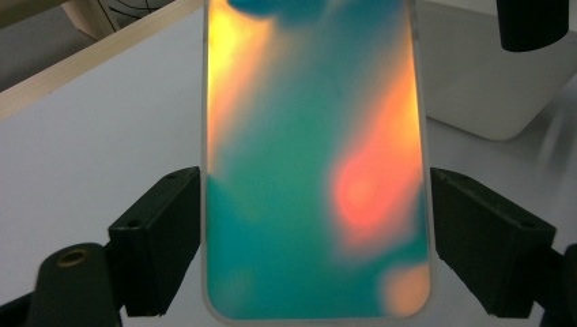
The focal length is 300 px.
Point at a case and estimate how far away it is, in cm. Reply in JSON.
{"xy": [313, 169], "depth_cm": 9.4}
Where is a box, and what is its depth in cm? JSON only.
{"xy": [491, 89], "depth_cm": 20.1}
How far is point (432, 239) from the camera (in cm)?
9.1
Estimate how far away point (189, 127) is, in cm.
27.1
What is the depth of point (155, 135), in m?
0.267
